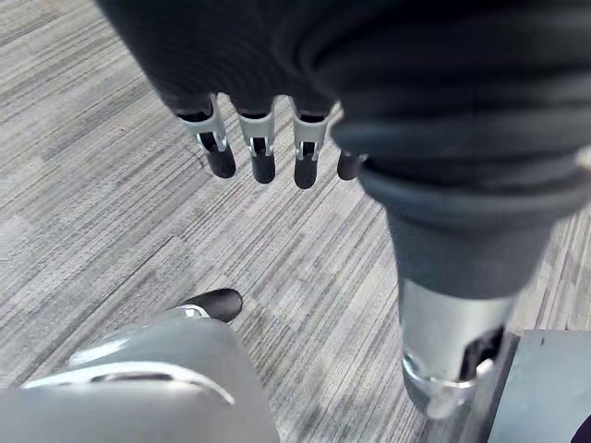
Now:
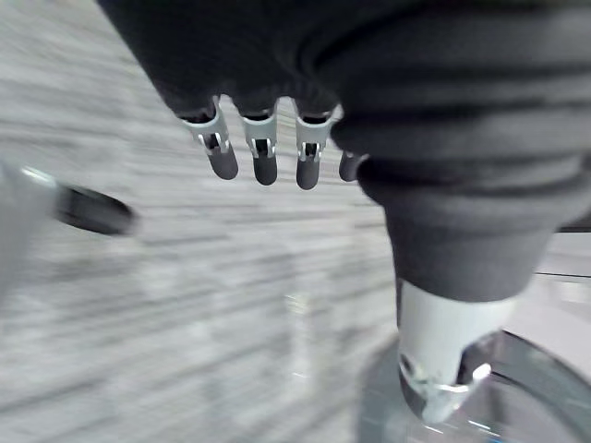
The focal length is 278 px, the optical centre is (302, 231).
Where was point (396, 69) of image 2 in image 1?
on the gripper
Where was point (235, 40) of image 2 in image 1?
on the gripper
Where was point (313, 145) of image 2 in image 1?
on the gripper
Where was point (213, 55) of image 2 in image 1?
on the gripper
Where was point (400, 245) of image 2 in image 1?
on the gripper
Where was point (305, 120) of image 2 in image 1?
on the gripper
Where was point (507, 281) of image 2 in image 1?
on the gripper
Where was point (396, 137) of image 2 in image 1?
on the gripper
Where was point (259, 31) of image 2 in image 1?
on the gripper
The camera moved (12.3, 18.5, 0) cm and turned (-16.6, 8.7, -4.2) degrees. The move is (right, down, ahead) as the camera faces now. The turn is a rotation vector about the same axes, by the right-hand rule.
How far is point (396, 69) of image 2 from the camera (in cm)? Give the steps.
Same point in image 1: it moves with the camera, so can't triangulate
Estimated depth ~ 4.8 cm
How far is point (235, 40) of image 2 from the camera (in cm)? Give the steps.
Same point in image 1: it moves with the camera, so can't triangulate
Estimated depth ~ 7.0 cm
